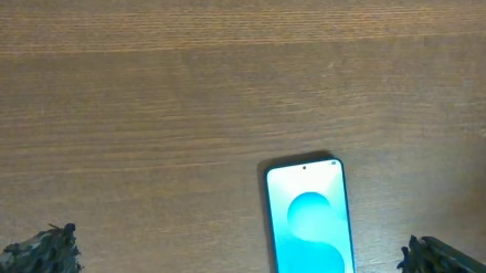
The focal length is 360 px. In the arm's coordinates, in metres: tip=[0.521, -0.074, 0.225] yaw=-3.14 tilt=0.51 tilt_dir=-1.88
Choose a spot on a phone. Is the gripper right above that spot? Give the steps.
Phone: pixel (307, 200)
Spot straight below the gripper: (202, 169)
Gap right in the picture: about 0.095 m
Gap up in the picture: about -0.027 m
Picture right, in the arm's axes = (cos(yaw), sin(yaw)) = (cos(-3.14), sin(-3.14)) = (-1.000, -0.002)
Picture up, in the arm's axes = (-sin(yaw), cos(yaw)) = (0.002, -1.000)
Move = gap right * picture right + gap up * picture up = 0.095 * (-1.000, -0.002) + (-0.027) * (0.002, -1.000) = (-0.095, 0.027) m
Target = tip + move = (0.521, -0.074) + (-0.095, 0.027) = (0.426, -0.047) m
Distance to move = sqrt((-0.095)^2 + 0.027^2) = 0.099 m
Lined up (within 0.02 m)? 0.099 >= 0.02, so no
